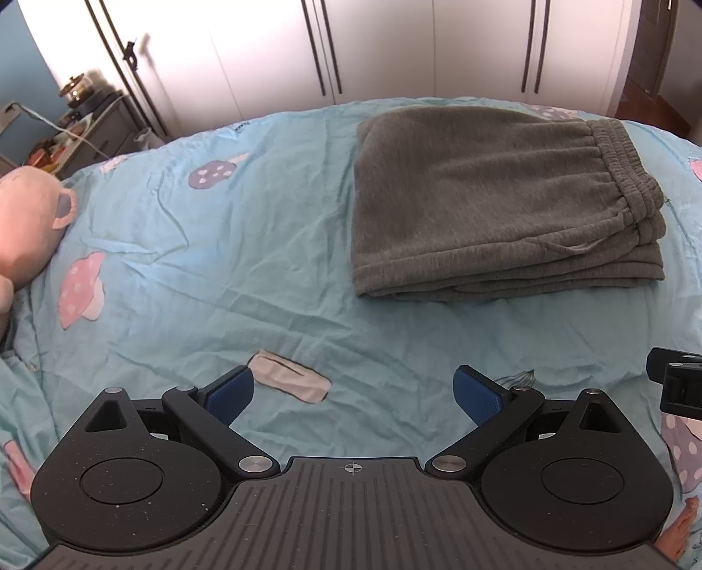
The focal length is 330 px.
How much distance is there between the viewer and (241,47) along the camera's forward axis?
37.65 inches

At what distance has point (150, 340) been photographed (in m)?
0.348

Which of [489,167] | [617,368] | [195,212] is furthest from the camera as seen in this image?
[195,212]

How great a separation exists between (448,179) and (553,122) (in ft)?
0.561

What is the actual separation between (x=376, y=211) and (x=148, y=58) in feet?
4.467

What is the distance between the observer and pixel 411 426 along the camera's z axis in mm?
260

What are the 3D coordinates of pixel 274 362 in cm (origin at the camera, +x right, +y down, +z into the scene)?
(-7.6, 6.8, 30.9)

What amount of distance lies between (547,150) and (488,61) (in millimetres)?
1057

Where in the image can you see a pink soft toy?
(26, 228)

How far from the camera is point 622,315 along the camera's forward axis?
26.7 cm

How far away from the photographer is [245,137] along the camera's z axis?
1.732 feet

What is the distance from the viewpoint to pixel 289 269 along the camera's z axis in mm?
357

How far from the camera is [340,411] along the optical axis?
27.4 cm

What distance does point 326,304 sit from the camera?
325 mm

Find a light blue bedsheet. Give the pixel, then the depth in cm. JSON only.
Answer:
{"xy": [219, 272], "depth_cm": 37.6}

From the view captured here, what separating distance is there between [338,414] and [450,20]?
50.78 inches

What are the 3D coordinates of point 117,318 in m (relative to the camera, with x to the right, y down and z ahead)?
(-0.321, 0.037, 0.367)

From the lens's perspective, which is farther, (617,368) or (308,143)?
(308,143)

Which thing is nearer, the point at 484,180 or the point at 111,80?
the point at 484,180
